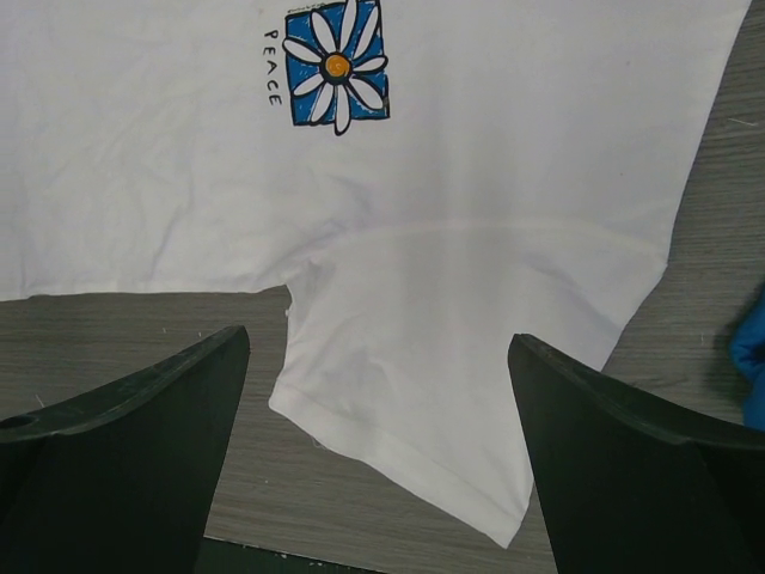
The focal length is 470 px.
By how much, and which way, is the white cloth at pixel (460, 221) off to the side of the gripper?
From here, 1.9 in right.
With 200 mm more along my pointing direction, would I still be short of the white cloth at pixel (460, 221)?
nope
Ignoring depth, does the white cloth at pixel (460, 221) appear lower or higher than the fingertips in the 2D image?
In the 2D image, the white cloth at pixel (460, 221) appears higher than the fingertips.
